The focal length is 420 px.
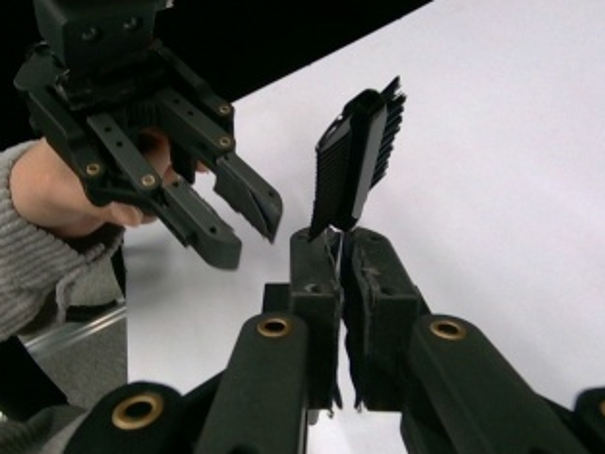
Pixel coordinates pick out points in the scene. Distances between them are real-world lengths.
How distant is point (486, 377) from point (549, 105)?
0.322 metres

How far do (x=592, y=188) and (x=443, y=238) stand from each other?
3.56 inches

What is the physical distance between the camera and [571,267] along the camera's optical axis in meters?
0.223

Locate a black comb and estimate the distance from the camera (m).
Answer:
[358,159], 0.084 m

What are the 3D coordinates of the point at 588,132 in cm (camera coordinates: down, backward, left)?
(-6.3, -28.3, -19.1)

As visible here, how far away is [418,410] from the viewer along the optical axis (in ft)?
0.228

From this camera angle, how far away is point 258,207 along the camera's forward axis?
7.23 inches

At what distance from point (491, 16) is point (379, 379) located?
47.2 centimetres

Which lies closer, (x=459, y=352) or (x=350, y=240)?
(x=459, y=352)

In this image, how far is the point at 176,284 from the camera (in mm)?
325

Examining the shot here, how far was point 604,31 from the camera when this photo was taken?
1.159ft

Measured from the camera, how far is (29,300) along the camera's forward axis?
0.940 ft

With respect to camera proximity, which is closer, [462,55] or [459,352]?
[459,352]

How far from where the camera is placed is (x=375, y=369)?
0.251ft

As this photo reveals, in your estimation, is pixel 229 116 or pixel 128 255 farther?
pixel 128 255

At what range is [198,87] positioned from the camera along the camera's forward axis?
216 millimetres

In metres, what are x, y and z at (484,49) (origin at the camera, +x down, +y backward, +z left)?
(-0.169, -0.400, -0.172)

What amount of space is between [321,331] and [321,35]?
2.234 feet
